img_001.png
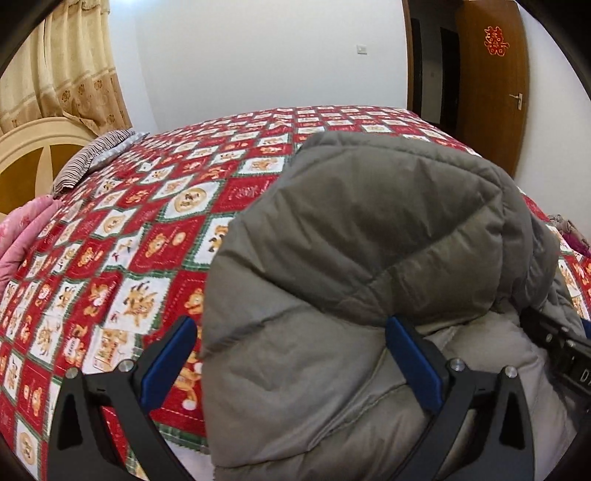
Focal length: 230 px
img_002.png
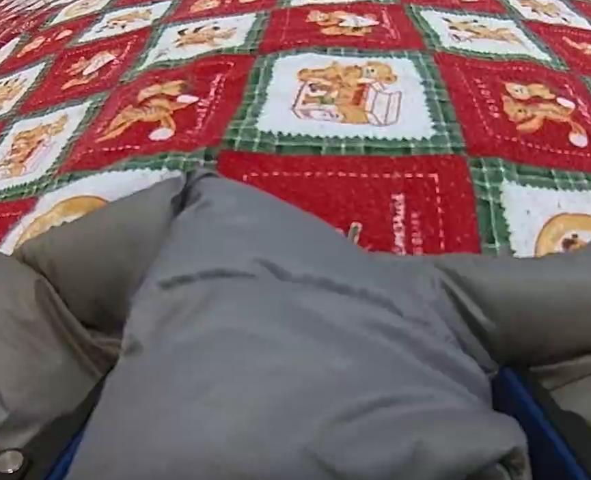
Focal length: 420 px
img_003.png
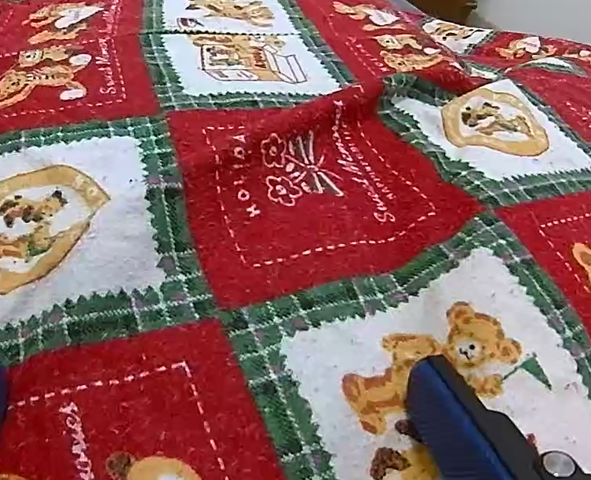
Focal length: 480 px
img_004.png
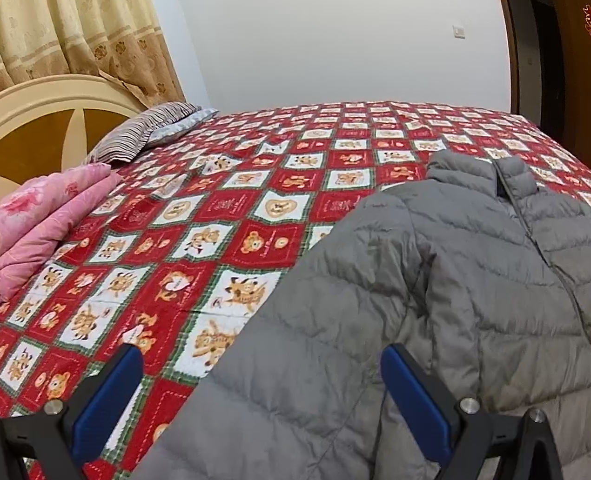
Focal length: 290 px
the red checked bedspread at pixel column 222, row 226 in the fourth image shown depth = 16.6 inches
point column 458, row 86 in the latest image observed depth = 65.2 inches
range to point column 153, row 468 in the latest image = 5.2 inches
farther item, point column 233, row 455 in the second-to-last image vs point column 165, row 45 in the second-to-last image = point column 165, row 45 in the second-to-last image
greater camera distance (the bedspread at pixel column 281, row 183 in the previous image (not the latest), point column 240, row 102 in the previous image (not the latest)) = point column 240, row 102 in the previous image (not the latest)
